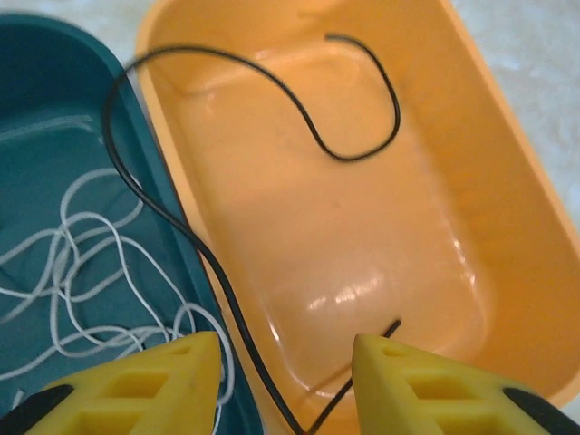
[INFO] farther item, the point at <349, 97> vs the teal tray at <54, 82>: point at <349, 97>
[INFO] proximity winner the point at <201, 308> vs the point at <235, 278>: point at <201, 308>
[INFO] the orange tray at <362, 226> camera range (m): 0.22
